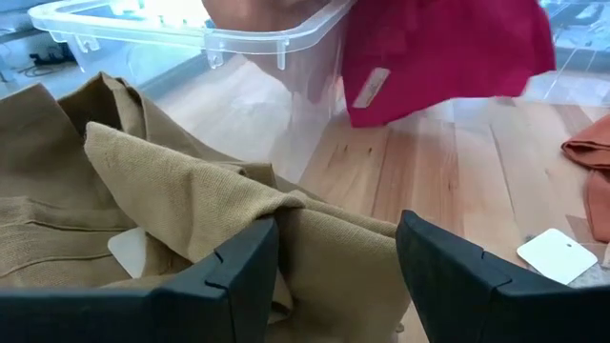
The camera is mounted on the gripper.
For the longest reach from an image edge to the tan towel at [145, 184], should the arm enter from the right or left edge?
right
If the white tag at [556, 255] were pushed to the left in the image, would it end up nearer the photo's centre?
yes
